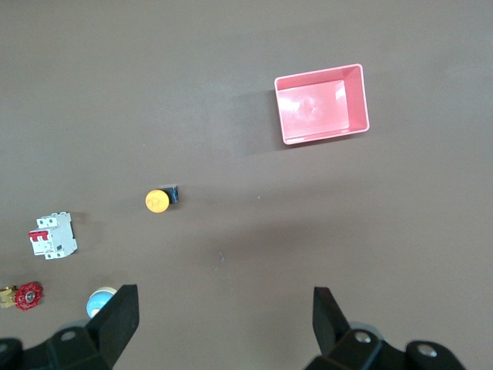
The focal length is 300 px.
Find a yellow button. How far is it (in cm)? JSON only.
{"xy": [156, 200], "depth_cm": 49.0}
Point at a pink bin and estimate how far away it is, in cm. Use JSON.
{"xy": [320, 103], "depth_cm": 55.1}
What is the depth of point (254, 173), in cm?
56.8
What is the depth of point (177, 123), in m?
0.554
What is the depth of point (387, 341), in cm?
62.0
